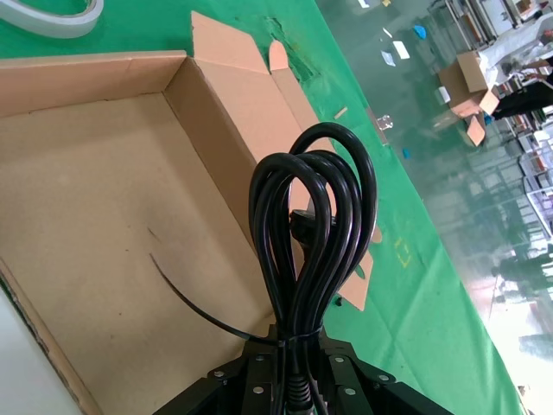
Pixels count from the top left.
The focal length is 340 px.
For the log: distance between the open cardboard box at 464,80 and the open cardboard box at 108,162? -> 428.3 cm
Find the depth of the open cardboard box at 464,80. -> 368.1 cm
